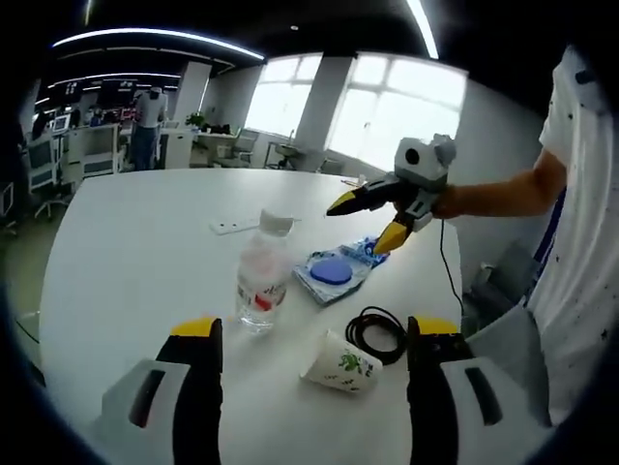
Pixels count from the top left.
Tell me how far into the scene the upright bottle @ (262, 273) sits, measured from the camera. -> ~0.199 m.
Check which of pixel (414, 116) and the tipped paper cup @ (338, 363) is farther from the camera. -> Pixel (414, 116).
If I'm looking through this camera, how far away is pixel (192, 99)? -> ~3.938 m.
What's the depth of pixel (480, 311) in this frame? -> ~1.587 m.
Does pixel (245, 255) sit beyond the 0.1 m mark from the camera? Answer yes or no. -> Yes.
In this picture, how far from the camera is pixel (430, 201)? -> ~0.238 m.
